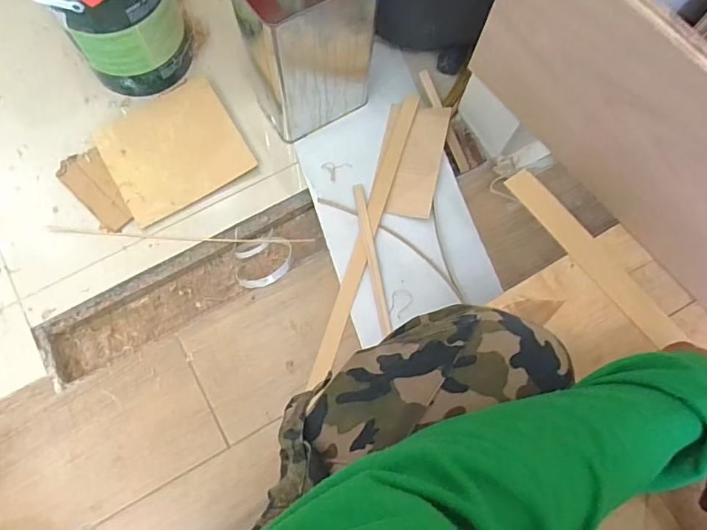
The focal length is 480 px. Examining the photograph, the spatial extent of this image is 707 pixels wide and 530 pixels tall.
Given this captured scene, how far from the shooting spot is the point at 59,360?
2.224 feet

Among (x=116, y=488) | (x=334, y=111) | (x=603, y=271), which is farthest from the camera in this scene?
(x=334, y=111)

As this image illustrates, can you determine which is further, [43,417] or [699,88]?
[43,417]

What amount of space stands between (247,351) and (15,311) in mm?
336

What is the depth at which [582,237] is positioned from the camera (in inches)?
19.88

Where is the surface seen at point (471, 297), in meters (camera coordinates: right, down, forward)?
(0.168, 0.047, 0.691)

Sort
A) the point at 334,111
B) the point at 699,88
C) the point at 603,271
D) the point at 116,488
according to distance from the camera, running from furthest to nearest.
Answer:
the point at 334,111, the point at 116,488, the point at 603,271, the point at 699,88

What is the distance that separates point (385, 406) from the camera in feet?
1.08

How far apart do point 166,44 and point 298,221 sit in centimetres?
32.6

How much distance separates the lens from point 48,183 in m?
0.72

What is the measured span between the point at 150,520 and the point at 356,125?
2.037 ft

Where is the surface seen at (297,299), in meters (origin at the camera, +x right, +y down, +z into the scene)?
(-0.080, 0.049, 0.684)

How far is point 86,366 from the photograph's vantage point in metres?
0.69

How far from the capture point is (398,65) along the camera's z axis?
30.55 inches

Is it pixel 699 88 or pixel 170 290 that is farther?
pixel 170 290

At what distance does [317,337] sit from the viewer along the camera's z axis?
672 millimetres

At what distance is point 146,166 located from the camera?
2.354 feet

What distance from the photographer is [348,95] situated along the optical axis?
71.5cm

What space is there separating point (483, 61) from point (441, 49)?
0.27m

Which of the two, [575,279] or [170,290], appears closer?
[575,279]

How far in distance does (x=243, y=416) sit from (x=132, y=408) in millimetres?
148

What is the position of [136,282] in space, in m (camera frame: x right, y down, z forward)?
(-0.321, 0.026, 0.702)

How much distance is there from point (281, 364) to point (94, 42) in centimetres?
51.8
